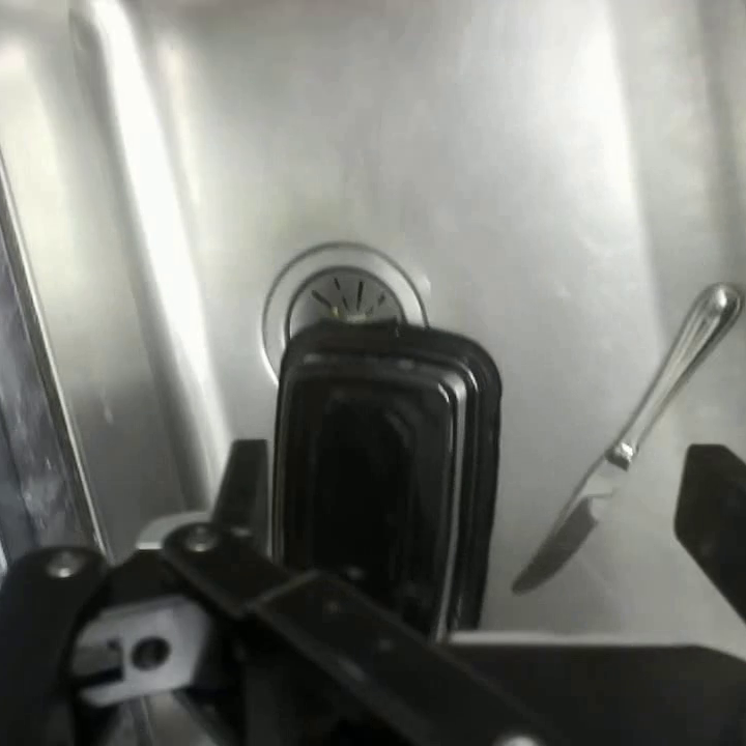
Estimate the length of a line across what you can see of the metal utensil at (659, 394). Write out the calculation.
Real span ≈ 22.5 cm
Opposite edges: (528, 590), (732, 285)
Span in pixels = √((732 - 528)² + (590 - 285)²) = 367 px
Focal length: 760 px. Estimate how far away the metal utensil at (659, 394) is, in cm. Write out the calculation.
Depth = focal length · real span / span in pixels = 760 · 22.5 / 367 = 46.6 cm
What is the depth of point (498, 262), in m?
0.465
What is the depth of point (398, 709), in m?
0.074
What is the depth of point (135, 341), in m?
0.541
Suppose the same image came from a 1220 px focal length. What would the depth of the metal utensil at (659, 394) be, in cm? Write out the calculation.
Depth = focal length · real span / span in pixels = 1220 · 22.5 / 367 = 74.8 cm
